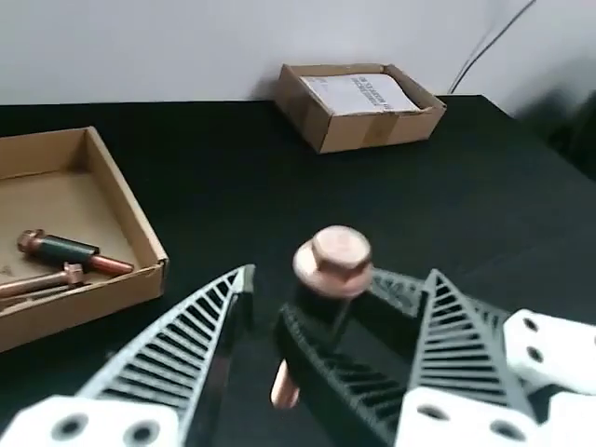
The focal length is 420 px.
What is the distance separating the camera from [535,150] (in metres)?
0.584

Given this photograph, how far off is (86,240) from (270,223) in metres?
0.159

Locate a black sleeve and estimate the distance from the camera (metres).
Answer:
(316, 307), 0.115 metres

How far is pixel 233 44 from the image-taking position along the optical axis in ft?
1.598

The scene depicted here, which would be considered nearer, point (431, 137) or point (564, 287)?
point (564, 287)

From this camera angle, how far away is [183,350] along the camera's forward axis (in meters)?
0.096

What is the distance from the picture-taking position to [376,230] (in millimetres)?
411

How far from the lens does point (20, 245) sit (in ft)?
1.072

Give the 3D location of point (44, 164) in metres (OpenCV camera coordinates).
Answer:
(-0.239, -0.053, 0.395)

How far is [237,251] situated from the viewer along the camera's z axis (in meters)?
0.367

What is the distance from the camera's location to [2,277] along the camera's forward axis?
315 mm

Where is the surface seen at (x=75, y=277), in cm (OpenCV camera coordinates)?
(-16.7, 4.2, 31.5)

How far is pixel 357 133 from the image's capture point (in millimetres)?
504

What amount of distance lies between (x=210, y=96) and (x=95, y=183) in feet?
0.643

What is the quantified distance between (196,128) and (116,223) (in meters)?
0.193

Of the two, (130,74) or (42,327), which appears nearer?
(42,327)

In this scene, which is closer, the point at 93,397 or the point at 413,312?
the point at 93,397

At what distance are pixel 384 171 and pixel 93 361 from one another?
1.163ft
